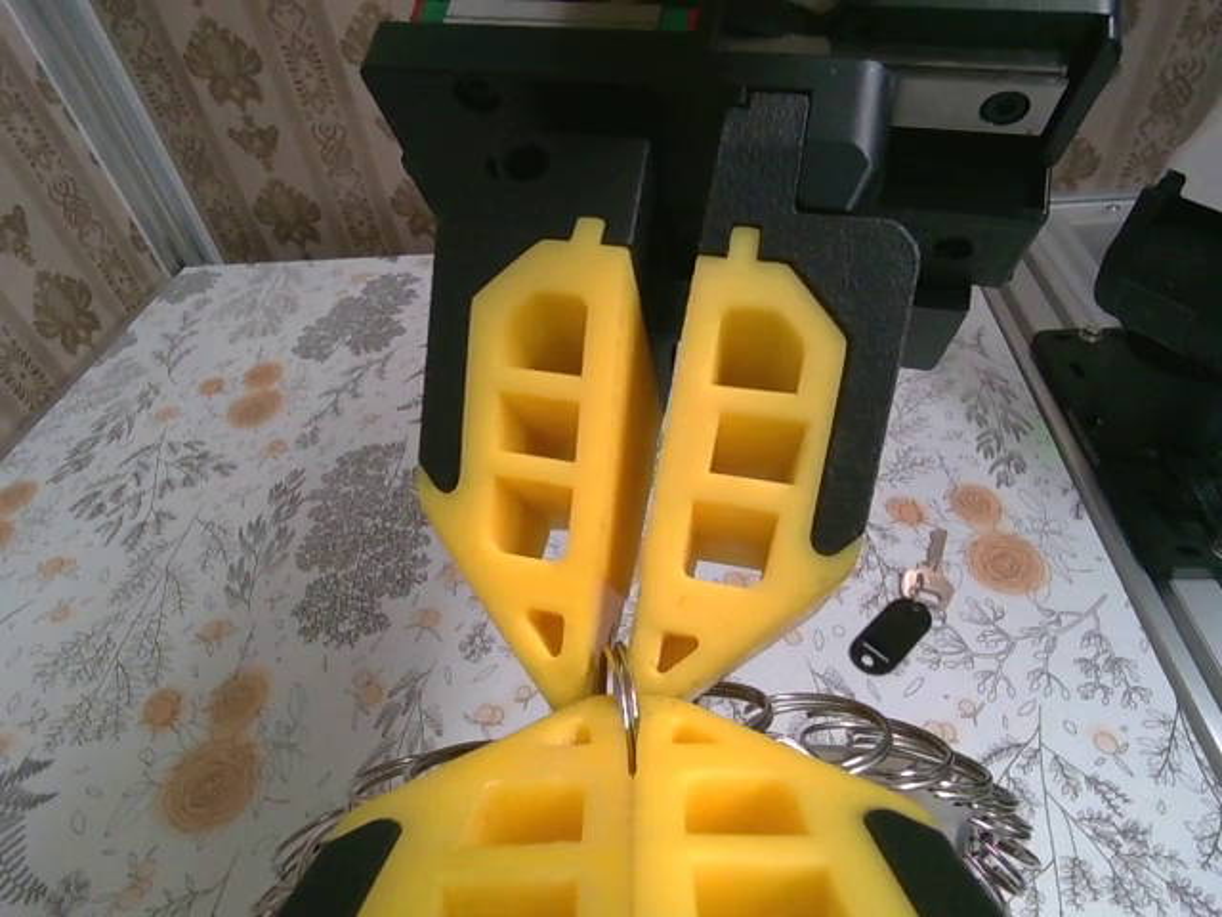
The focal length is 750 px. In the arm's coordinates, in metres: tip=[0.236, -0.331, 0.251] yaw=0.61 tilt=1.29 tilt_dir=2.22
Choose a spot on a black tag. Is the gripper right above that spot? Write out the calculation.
Black tag: pixel (888, 639)
Going straight down, the gripper lands: below the image
Error right in the image ≈ 0.100 m
Error up in the image ≈ 0.160 m
Image right, in the arm's axes = (cos(yaw), sin(yaw)) = (cos(0.61), sin(0.61)) = (0.820, 0.573)
Image up, in the arm's axes = (-sin(yaw), cos(yaw)) = (-0.573, 0.820)
Move = error right × image right + error up × image up = 0.100 × (0.820, 0.573) + 0.160 × (-0.573, 0.820) = (-0.010, 0.188) m
Goal = tip + move = (0.236, -0.331) + (-0.010, 0.188) = (0.226, -0.143) m
Distance to move = √((-0.010)² + 0.188²) = 0.188 m
Lined up (within 0.02 m)? 0.188 ≥ 0.02, so no
